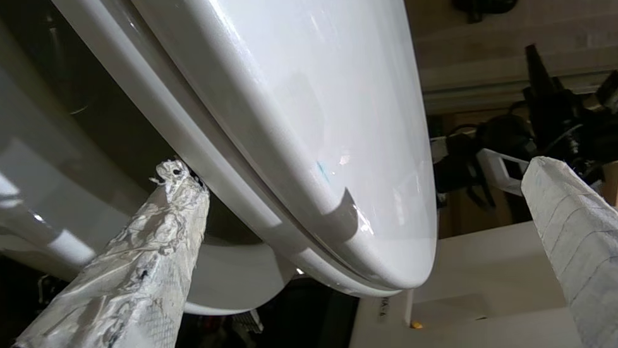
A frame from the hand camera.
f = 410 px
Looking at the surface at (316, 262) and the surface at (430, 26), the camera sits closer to the surface at (316, 262).
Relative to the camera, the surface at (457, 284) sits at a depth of 0.371 m.
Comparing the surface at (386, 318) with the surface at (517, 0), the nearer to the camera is the surface at (386, 318).
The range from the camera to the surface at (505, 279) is 0.349 m.
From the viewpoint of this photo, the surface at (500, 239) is 0.368 m away.
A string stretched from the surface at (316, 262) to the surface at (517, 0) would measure 1.652 m.
